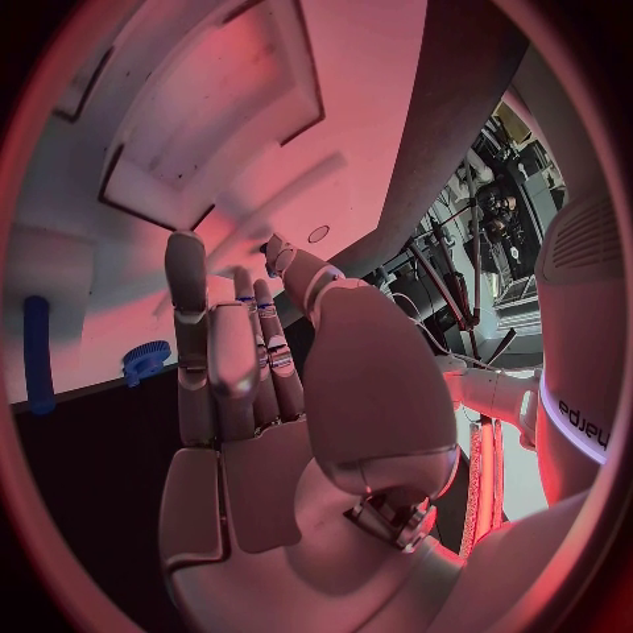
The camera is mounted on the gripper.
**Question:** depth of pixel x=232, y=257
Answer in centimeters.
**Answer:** 12.3 cm

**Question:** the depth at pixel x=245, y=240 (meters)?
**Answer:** 0.116 m

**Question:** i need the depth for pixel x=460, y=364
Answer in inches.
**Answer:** 14.7 in

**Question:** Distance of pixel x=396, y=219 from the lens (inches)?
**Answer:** 10.3 in

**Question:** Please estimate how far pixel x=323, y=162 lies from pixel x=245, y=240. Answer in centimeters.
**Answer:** 6.7 cm

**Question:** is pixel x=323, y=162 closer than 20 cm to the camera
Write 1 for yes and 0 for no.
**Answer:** 1

